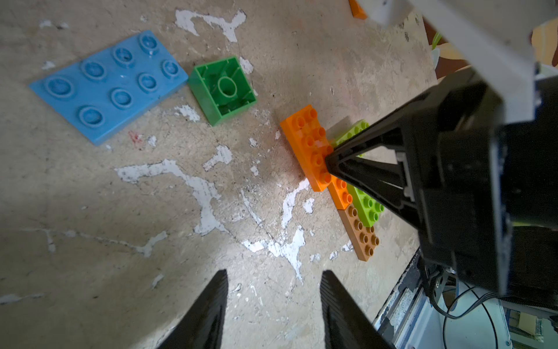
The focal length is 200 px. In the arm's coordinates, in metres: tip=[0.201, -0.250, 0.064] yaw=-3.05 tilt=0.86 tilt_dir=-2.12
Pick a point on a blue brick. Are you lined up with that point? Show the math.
Blue brick: pixel (105, 90)
Going straight down, the gripper lands at: (232, 260)
Error right in the picture ~ -0.079 m
Error up in the picture ~ 0.090 m
Picture right, in the arm's axes = (cos(yaw), sin(yaw)) = (cos(-3.05), sin(-3.05)) = (-0.996, -0.091)
Picture up, in the arm's axes = (-sin(yaw), cos(yaw)) = (0.091, -0.996)
Move = error right * picture right + error up * picture up = -0.079 * (-0.996, -0.091) + 0.090 * (0.091, -0.996) = (0.087, -0.082) m
Target = tip + move = (0.201, -0.250) + (0.087, -0.082) = (0.288, -0.332) m
Distance to move = sqrt(0.087**2 + (-0.082)**2) = 0.120 m
Lined up (within 0.02 m)? 0.120 >= 0.02, so no
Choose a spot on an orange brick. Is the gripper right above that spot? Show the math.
Orange brick: pixel (305, 133)
Going straight down, the gripper lands at: (232, 260)
Error right in the picture ~ 0.048 m
Error up in the picture ~ 0.090 m
Picture right, in the arm's axes = (cos(yaw), sin(yaw)) = (cos(-3.05), sin(-3.05)) = (-0.996, -0.091)
Picture up, in the arm's axes = (-sin(yaw), cos(yaw)) = (0.091, -0.996)
Move = error right * picture right + error up * picture up = 0.048 * (-0.996, -0.091) + 0.090 * (0.091, -0.996) = (-0.040, -0.094) m
Target = tip + move = (0.201, -0.250) + (-0.040, -0.094) = (0.161, -0.344) m
Distance to move = sqrt((-0.040)**2 + (-0.094)**2) = 0.102 m
Lined up (within 0.02 m)? 0.102 >= 0.02, so no
